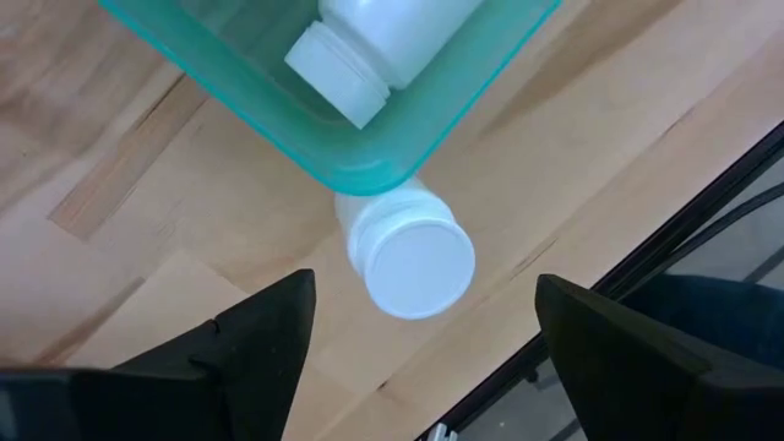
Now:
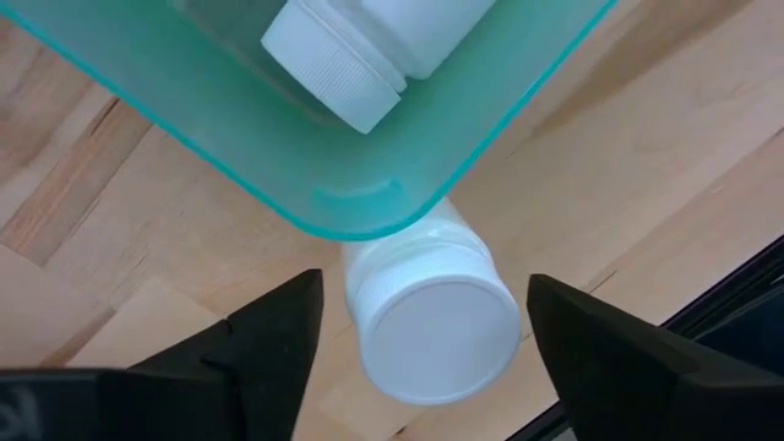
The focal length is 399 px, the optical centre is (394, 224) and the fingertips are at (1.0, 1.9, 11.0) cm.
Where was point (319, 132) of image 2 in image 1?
[326, 130]
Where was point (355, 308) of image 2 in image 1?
[358, 253]
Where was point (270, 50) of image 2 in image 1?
[291, 65]
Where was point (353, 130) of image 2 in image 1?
[351, 125]
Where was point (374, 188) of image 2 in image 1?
[369, 165]
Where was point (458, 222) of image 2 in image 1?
[427, 191]
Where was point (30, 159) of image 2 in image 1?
[82, 151]
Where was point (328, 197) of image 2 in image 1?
[338, 168]
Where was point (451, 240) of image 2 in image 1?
[423, 201]
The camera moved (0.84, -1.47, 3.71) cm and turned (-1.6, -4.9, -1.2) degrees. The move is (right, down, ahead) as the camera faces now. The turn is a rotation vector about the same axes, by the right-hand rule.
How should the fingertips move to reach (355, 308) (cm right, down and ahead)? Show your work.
Match in image 1: (358, 253)
Lens distortion: small
Corrected for the turn = (358, 253) rotated by (1.6, 4.9, 1.2) degrees = (392, 241)
Shift in y = 241 - 308 = -67 px
Pixels from centre = 241 - 224 = 17 px
Depth = (focal length × move down - pixels from centre × move ahead) / shift = (399 × (-1.47) - 17 × 3.71) / (-67) = (-586.53 - 63.07) / (-67) = -649.6 / (-67) = 9.7 cm
Right of the camera = (x - centre x) × depth / focal length = (355 - 394) × 9.7 / 399 = -0.9 cm
Down from the camera = (y - centre y) × depth / focal length = (308 - 224) × 9.7 / 399 = 2.0 cm
Offset = (right, down, depth) - fingertips = (-0.9, 2.0, 9.7) - (1.0, 1.9, 11.0) = (-1.9, 0.1, -1.3) cm
Between the fingers? yes
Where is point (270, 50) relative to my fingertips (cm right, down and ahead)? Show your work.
Match in image 1: (291, 65)
Lens distortion: small
Corrected for the turn = (291, 65) rotated by (1.6, 4.9, 1.2) degrees = (329, 53)
Shift in x = 329 - 270 = 59 px
Pixels from centre = 329 - 394 = -65 px
Depth = (focal length × move right - pixels from centre × move ahead) / shift = (399 × 0.84 - (-65) × 3.71) / 59 = (335.16 - (-241.15)) / 59 = 576.31 / 59 = 9.8 cm
Right of the camera = (x - centre x) × depth / focal length = (270 - 394) × 9.8 / 399 = -3.0 cm
Down from the camera = (y - centre y) × depth / focal length = (50 - 224) × 9.8 / 399 = -4.3 cm
Offset = (right, down, depth) - fingertips = (-3.0, -4.3, 9.8) - (1.0, 1.9, 11.0) = (-4.0, -6.2, -1.2) cm
Between the fingers? no
